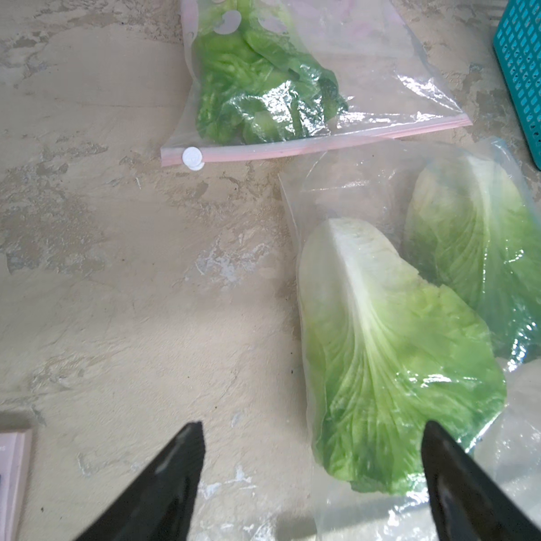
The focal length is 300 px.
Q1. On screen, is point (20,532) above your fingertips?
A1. no

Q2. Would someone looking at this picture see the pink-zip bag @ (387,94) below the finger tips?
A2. no

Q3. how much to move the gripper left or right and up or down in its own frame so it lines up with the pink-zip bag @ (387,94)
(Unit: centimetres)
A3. 6.7 cm to the right / 9.1 cm up

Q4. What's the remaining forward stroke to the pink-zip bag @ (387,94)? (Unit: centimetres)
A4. 24.5 cm

